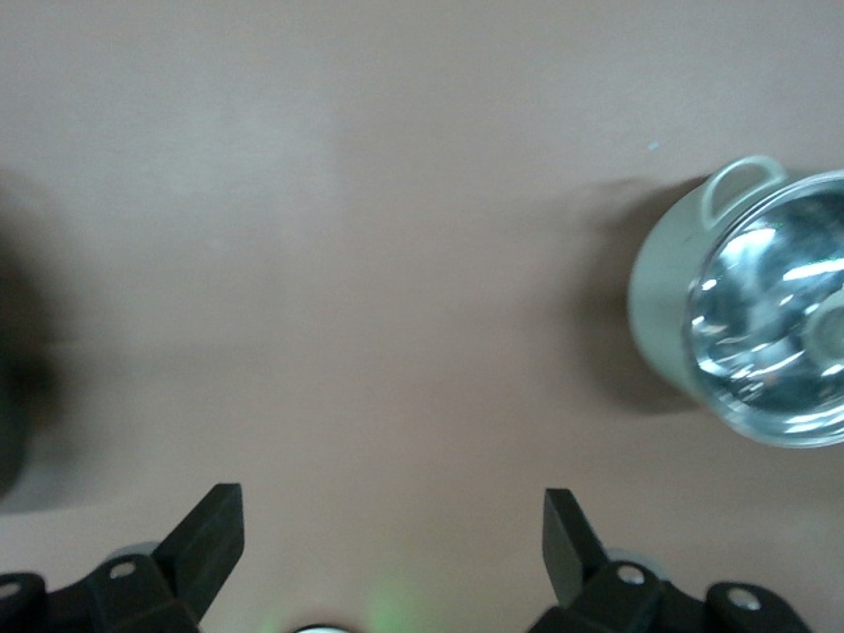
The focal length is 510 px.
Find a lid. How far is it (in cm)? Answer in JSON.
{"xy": [766, 306], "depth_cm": 53.2}
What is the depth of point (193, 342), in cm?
57.7
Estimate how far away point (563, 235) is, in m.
0.554
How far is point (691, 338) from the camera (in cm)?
44.8
